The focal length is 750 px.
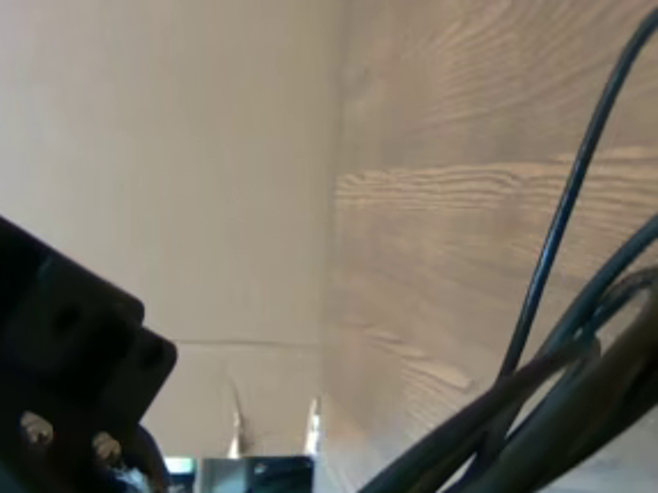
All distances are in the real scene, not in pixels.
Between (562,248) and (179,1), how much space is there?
0.66 metres

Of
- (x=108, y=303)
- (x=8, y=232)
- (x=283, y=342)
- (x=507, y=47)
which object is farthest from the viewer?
(x=283, y=342)

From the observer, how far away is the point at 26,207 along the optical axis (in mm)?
913

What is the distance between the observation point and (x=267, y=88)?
3.164ft

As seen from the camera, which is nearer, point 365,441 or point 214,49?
point 365,441

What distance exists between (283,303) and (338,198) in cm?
15.4

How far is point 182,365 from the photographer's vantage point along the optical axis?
962 mm

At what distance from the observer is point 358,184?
0.89 metres

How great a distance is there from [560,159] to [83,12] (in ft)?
2.19

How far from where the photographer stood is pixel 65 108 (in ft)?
3.00

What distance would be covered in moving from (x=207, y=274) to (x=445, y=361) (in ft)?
1.43

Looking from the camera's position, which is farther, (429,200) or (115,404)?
(429,200)

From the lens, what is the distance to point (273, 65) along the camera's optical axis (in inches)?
37.95

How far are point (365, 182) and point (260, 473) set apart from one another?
422 millimetres

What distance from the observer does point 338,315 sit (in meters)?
0.93

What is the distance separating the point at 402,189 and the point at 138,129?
370 mm

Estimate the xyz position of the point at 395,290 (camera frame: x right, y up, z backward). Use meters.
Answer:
(0.068, -0.043, -0.736)

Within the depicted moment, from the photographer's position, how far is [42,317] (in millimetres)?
170

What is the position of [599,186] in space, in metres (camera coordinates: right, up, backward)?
(0.153, 0.034, -0.405)

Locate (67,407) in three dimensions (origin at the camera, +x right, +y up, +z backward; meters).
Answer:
(-0.052, -0.033, -0.158)

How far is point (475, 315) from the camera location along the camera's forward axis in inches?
21.82

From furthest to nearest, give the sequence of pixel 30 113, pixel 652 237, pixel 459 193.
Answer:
1. pixel 30 113
2. pixel 459 193
3. pixel 652 237

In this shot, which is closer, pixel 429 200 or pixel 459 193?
pixel 459 193
